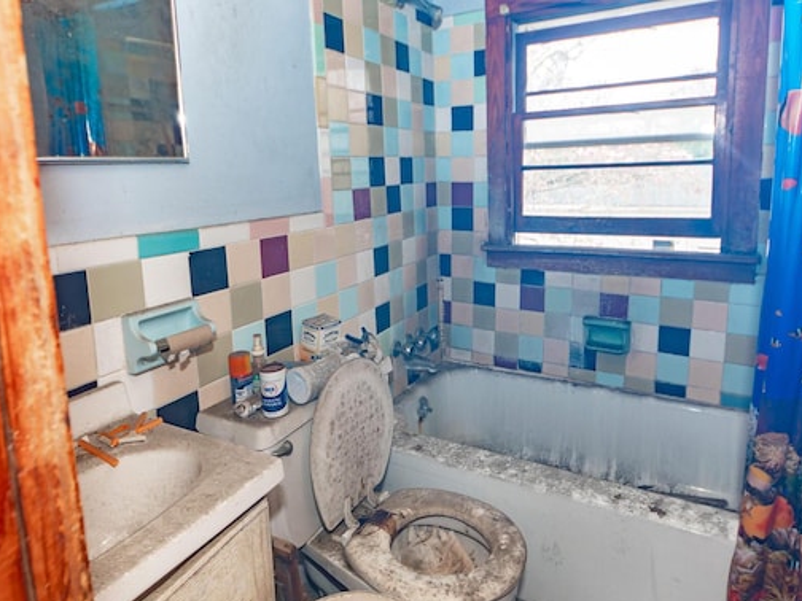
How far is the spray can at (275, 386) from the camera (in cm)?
141.7
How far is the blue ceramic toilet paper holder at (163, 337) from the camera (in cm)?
130.4
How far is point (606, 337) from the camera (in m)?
2.232
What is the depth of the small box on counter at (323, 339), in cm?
173.3
